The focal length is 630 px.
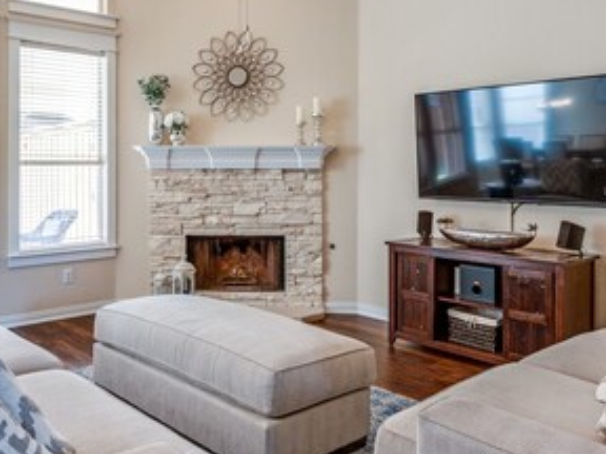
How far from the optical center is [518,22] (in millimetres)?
4195

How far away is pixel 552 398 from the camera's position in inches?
83.6

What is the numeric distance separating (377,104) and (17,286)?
10.2 ft

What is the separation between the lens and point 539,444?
1.50m

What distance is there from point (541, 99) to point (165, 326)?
2.71m

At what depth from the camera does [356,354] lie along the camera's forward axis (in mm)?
2650

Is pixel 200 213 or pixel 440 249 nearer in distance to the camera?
pixel 440 249

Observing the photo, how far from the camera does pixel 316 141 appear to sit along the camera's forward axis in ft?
16.9

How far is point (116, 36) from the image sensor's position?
508 cm

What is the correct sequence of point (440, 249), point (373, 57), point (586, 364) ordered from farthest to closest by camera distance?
point (373, 57), point (440, 249), point (586, 364)

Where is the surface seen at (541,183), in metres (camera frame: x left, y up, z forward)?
(-1.48, 0.28, 4.04)

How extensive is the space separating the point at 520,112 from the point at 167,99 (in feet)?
8.97

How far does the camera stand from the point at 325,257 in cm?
526

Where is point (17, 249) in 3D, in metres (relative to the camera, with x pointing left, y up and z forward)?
(2.17, -0.16, 4.72)

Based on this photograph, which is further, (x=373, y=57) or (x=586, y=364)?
(x=373, y=57)

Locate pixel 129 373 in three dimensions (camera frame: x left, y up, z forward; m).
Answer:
(0.81, -0.67, 2.94)

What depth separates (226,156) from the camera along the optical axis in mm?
5064

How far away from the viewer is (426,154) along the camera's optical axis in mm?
4608

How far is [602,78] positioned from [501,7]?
0.92 m

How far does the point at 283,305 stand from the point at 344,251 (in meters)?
0.67

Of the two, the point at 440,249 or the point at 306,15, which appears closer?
the point at 440,249

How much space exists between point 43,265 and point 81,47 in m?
1.76

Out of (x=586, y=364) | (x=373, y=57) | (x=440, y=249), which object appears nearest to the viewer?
(x=586, y=364)
